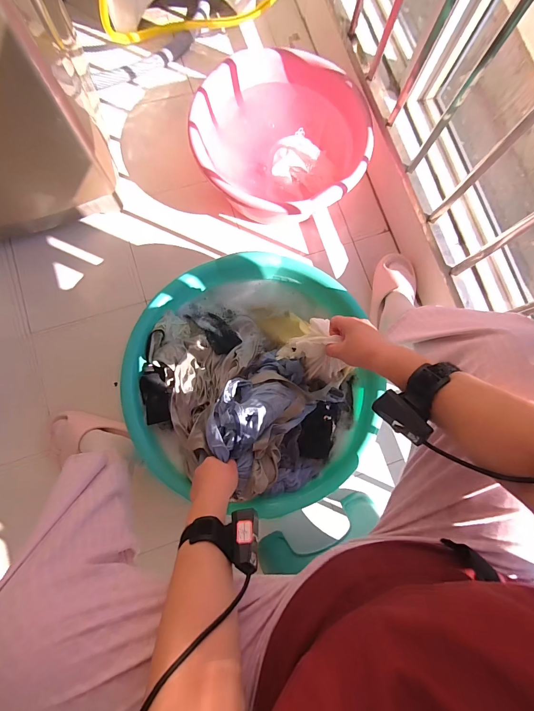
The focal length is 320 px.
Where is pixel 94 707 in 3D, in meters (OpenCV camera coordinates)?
(-0.167, 0.342, 0.314)

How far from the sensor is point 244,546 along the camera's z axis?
1.303ft

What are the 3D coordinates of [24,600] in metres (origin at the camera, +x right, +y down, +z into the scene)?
(-0.265, 0.268, 0.354)

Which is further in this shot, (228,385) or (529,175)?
(529,175)

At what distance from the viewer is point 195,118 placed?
0.790m

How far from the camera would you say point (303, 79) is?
32.85 inches

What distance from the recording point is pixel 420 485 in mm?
456

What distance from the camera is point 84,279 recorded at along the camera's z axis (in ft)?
2.845

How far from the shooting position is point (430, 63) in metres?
0.724

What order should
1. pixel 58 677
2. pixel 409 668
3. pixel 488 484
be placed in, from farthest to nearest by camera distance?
pixel 488 484 > pixel 58 677 > pixel 409 668

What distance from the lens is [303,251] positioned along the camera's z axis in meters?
0.910

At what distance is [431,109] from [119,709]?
119.0 cm

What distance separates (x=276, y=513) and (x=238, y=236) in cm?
70.0

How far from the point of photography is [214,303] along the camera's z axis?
0.737m

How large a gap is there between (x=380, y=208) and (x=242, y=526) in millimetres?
899

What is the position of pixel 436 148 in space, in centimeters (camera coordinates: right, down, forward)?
(40.5, -49.8, 77.6)

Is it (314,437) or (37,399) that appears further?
(37,399)

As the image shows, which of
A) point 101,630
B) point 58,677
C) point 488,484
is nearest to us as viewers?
point 58,677

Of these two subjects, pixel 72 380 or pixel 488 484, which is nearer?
pixel 488 484

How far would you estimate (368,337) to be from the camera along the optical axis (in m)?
0.456

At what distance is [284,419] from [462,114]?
3.712 feet

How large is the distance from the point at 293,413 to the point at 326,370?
0.107 metres

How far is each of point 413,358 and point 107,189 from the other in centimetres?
80.7
